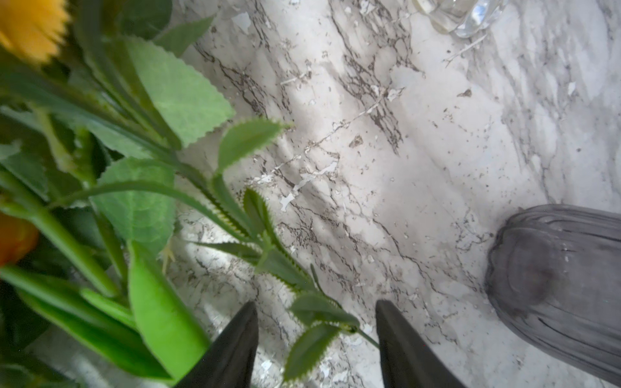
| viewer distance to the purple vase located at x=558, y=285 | 0.139 metres |
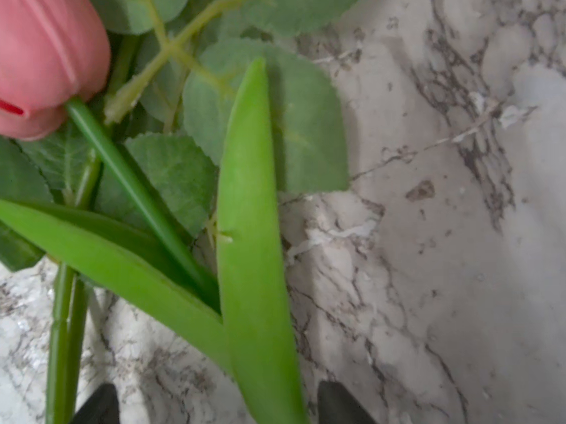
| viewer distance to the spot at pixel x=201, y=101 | 0.089 metres |
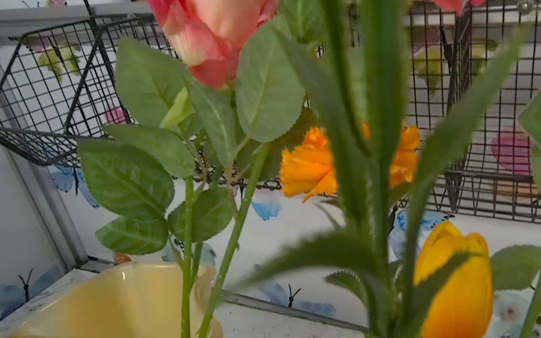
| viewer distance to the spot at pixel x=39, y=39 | 0.660 metres |
